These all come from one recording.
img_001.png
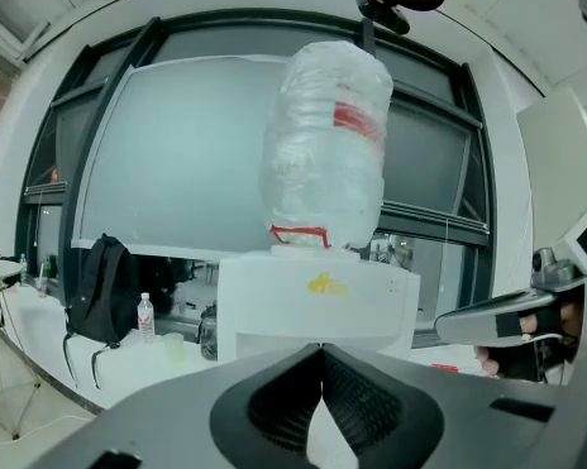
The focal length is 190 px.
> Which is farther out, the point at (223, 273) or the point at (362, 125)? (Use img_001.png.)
The point at (362, 125).
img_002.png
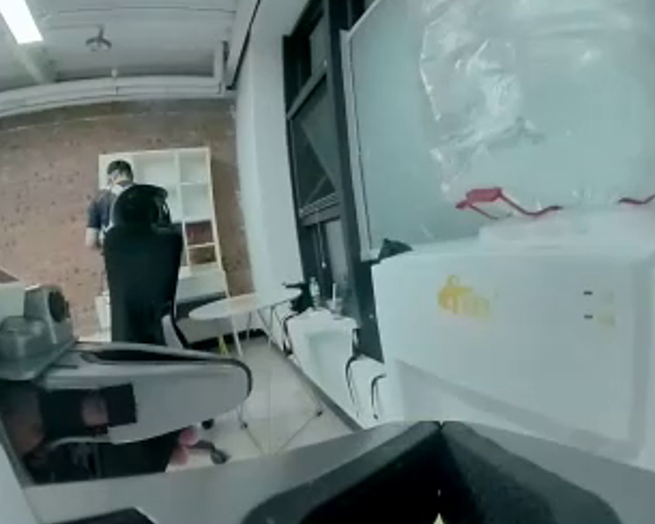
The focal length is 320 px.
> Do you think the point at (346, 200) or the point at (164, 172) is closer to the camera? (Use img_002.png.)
The point at (346, 200).
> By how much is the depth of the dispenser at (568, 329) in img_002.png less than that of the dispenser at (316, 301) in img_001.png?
96mm.
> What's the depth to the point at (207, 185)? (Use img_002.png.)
3174mm.
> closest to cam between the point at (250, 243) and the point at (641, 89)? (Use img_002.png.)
The point at (641, 89).
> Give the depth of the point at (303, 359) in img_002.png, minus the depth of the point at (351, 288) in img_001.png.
1745mm.
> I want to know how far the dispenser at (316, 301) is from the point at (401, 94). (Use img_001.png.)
1288mm.
